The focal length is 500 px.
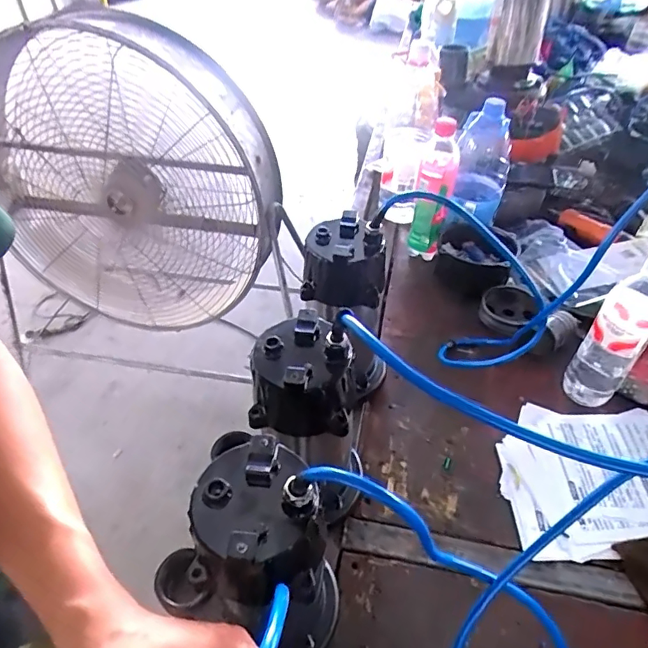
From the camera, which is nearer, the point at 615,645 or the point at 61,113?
the point at 615,645

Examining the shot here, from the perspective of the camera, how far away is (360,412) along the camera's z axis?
2.186ft

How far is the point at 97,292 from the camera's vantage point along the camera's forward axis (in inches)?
59.26

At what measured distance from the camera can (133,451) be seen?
1.62 meters

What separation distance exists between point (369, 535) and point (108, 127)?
1.04 metres

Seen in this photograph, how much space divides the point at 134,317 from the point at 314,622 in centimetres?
126.8

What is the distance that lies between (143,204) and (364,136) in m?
1.10

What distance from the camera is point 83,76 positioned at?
42.48 inches

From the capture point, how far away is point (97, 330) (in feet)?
6.29

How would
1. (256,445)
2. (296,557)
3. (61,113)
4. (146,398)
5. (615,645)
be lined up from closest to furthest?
(296,557) → (256,445) → (615,645) → (61,113) → (146,398)

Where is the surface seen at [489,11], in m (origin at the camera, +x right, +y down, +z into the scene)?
(0.432, -0.816, 1.300)

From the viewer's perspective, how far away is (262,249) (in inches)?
51.64

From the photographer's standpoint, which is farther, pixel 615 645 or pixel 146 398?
pixel 146 398

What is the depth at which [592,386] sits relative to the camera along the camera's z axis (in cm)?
66.0

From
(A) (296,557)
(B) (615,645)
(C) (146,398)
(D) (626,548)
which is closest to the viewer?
(A) (296,557)

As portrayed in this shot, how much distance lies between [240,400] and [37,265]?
72.8cm

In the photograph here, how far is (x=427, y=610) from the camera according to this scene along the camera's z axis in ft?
1.61

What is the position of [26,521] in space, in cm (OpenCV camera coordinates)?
(-18.1, 12.0, 30.4)

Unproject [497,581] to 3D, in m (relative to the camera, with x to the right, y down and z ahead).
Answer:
(0.132, 0.196, 0.379)

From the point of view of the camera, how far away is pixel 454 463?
0.61 m

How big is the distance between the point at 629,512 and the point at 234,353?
145.1 centimetres

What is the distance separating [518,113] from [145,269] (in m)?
1.01

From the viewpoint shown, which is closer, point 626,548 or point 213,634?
point 213,634
